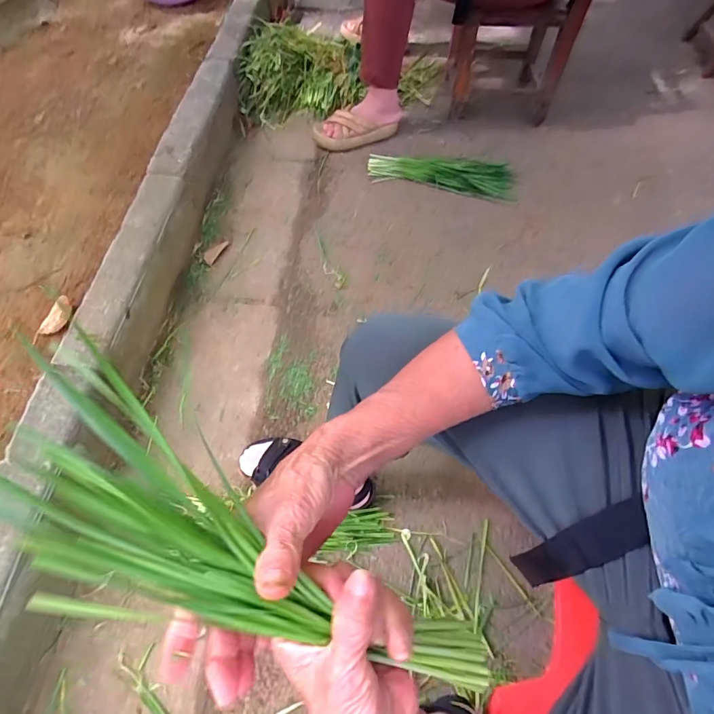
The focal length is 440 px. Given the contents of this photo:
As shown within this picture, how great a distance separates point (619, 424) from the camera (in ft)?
1.165

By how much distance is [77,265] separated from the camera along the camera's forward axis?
3.234ft

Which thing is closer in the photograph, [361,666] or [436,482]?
[361,666]

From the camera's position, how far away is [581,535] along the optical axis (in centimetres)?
34.4

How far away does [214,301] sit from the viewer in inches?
38.34

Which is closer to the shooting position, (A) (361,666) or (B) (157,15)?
(A) (361,666)

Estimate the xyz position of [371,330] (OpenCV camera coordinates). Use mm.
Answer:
(13, -24, 398)

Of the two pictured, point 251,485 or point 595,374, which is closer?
point 595,374

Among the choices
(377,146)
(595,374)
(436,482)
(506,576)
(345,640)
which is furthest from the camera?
(377,146)

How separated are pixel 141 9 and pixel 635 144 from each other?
1845 mm

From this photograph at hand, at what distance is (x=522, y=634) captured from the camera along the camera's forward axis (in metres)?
0.640

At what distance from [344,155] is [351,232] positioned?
0.962 feet

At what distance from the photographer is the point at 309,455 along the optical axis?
0.278 meters

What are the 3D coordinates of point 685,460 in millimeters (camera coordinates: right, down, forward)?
(183, 58, 245)

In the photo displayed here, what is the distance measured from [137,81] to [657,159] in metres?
1.479

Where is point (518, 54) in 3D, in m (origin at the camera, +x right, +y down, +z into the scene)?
(0.500, -0.934, 1.355)

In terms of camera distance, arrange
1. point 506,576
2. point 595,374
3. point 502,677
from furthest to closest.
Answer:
1. point 506,576
2. point 502,677
3. point 595,374

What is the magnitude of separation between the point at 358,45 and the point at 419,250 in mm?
990

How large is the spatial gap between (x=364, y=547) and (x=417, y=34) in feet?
5.470

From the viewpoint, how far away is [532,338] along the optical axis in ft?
1.025

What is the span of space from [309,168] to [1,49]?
1202mm

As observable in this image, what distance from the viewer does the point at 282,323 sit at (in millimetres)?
944

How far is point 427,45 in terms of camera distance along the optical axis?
1532 millimetres
